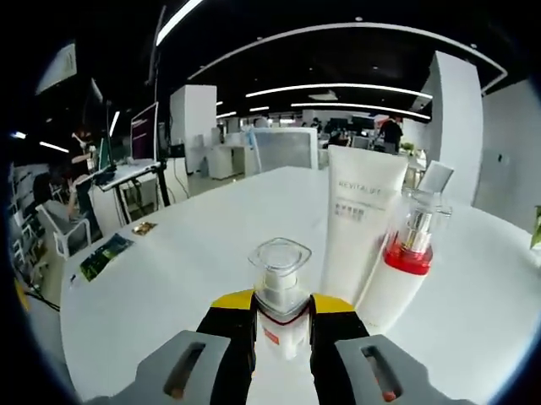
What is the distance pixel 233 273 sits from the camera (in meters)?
0.253

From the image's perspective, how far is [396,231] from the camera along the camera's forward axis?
0.339 ft

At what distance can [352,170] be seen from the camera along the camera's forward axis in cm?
11.6

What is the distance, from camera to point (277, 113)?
5394mm

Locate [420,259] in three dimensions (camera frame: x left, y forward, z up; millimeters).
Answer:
(-90, 88, -31)

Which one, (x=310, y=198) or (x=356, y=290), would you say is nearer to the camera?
(x=356, y=290)

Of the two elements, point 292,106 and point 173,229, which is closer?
point 173,229

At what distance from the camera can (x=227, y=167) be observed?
11.828 ft

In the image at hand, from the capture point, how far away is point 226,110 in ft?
16.929

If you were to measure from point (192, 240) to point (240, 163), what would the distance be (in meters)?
3.690

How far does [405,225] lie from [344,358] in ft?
0.294

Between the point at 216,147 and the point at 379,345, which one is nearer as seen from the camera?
the point at 379,345

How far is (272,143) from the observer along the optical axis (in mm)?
1084

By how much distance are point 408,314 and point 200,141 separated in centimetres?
474.3

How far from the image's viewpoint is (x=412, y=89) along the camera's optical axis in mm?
2930

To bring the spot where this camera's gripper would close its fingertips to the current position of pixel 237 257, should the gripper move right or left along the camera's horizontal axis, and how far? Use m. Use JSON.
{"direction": "left", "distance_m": 0.087}

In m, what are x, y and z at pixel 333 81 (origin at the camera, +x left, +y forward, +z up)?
(-1.393, 3.757, 3.551)

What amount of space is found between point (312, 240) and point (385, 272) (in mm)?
235

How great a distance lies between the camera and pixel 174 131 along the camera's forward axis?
3810mm

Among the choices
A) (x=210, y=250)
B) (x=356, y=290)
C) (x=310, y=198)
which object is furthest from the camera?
(x=310, y=198)

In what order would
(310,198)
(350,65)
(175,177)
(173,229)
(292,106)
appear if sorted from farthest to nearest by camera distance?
(292,106)
(350,65)
(175,177)
(310,198)
(173,229)

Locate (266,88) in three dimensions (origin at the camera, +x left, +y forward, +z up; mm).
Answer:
(469, 4494, 3785)

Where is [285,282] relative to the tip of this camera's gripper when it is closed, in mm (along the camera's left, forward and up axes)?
(10, -43, 20)

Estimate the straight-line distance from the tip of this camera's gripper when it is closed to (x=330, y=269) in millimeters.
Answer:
35

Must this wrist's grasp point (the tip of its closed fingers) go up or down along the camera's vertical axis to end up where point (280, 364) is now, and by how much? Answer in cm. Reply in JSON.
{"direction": "down", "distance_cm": 9.6}

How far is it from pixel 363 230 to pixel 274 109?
6324mm

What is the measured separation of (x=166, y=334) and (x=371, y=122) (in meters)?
5.405
